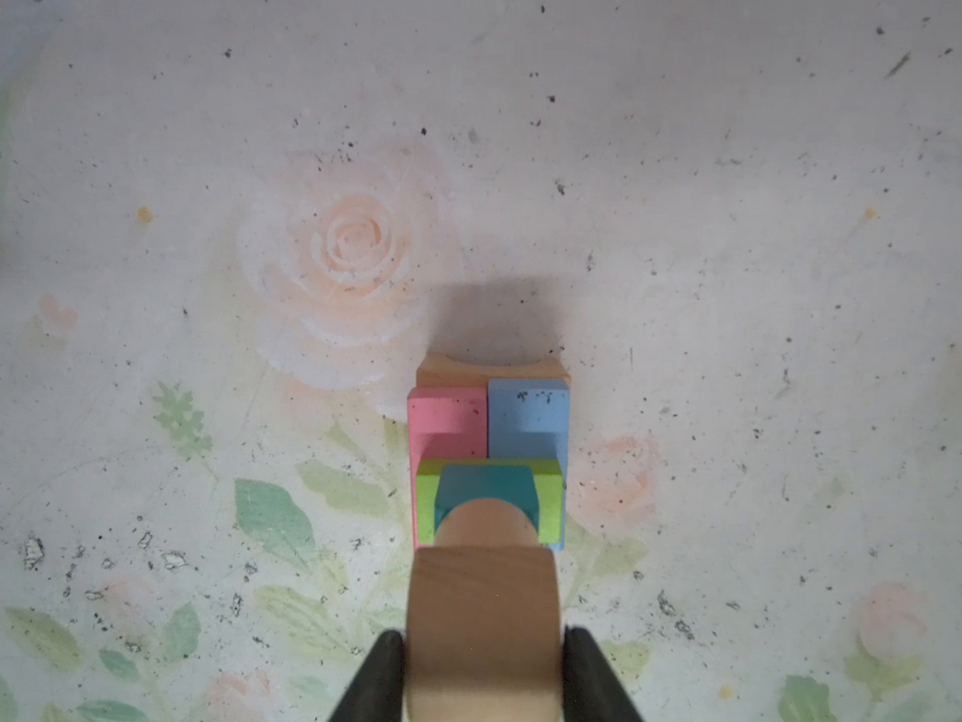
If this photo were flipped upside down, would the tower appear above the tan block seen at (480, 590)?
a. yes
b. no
b
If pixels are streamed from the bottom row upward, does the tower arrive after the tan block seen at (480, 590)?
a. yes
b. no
a
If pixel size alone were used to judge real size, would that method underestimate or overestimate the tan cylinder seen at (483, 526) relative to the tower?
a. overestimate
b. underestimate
a
